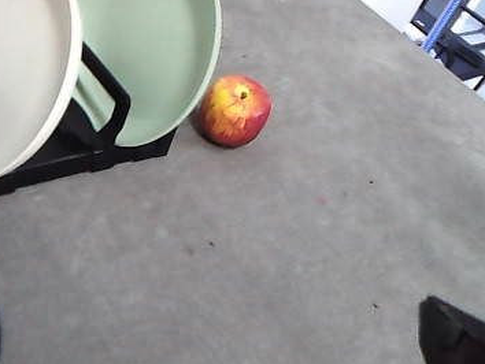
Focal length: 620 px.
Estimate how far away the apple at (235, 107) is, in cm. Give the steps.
True size ~ 7.6 cm
Edges: (218, 143), (250, 78)
Apparent size = sqrt((250 - 218)**2 + (143 - 78)**2) = 72 px
Distance from the camera = focal length * true size / apparent size = 620 * 7.6 / 72 = 65.4 cm
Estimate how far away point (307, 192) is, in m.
0.67
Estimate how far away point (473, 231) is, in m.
0.72
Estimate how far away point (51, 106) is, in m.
0.45
